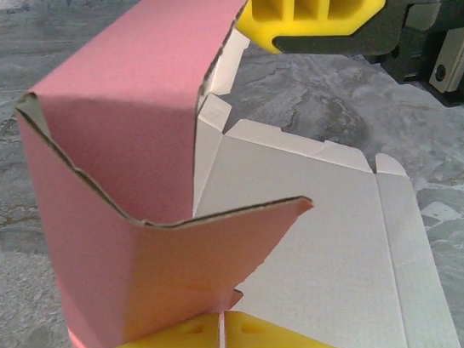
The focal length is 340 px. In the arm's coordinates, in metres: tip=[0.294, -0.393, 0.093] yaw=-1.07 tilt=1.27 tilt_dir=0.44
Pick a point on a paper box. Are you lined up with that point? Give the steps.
Paper box: at (144, 162)
Where the gripper would land if it went straight down: (220, 330)
Gap right in the picture ≈ -0.021 m
Gap up in the picture ≈ -0.001 m
Picture right, in the arm's axes = (cos(yaw), sin(yaw)) = (cos(-1.07), sin(-1.07)) = (0.480, -0.877)
Picture up, in the arm's axes = (-sin(yaw), cos(yaw)) = (0.877, 0.480)
Move = gap right * picture right + gap up * picture up = -0.021 * (0.480, -0.877) + (-0.001) * (0.877, 0.480) = (-0.011, 0.018) m
New position = tip + move = (0.294, -0.393) + (-0.011, 0.018) = (0.283, -0.375) m
Distance to move = sqrt((-0.011)^2 + 0.018^2) = 0.021 m
Lined up (within 0.02 m)? 0.021 >= 0.02, so no
